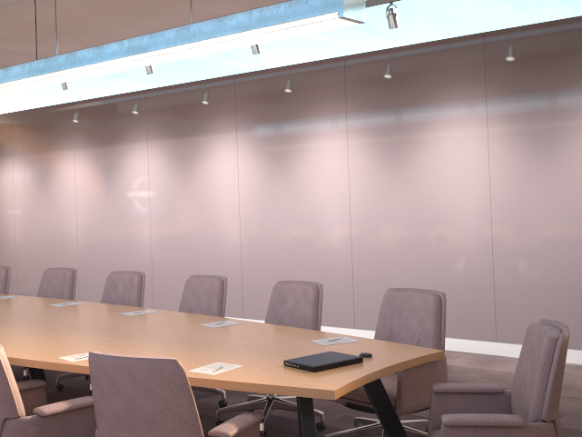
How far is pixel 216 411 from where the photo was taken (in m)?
5.54

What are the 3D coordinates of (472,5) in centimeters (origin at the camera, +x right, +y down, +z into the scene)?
(180, -212, 808)

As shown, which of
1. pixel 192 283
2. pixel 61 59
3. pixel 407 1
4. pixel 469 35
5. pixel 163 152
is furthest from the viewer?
pixel 163 152

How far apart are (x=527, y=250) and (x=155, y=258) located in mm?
4915

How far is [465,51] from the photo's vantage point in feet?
25.6

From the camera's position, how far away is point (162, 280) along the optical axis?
1045cm

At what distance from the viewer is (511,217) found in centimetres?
762

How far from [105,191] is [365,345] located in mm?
7364

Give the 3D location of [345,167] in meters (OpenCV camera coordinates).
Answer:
(0.58, -0.55, 8.67)

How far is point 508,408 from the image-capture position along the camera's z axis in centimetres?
400

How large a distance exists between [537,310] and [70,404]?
4.96 meters

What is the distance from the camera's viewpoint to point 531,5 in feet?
25.4

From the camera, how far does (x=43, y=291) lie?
25.0 feet

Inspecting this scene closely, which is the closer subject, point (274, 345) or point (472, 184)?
point (274, 345)

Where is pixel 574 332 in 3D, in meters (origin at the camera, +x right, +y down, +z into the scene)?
(2.48, 0.99, 7.34)

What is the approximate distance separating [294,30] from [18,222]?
9420 millimetres

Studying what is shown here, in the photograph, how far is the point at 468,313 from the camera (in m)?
7.93

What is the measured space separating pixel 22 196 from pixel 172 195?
3328 millimetres

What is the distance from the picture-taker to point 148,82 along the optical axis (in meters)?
10.9

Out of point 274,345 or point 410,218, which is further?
point 410,218

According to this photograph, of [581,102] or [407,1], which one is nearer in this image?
[581,102]

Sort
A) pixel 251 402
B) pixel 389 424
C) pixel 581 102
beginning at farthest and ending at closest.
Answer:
pixel 581 102, pixel 251 402, pixel 389 424

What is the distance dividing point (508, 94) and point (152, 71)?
12.1 feet
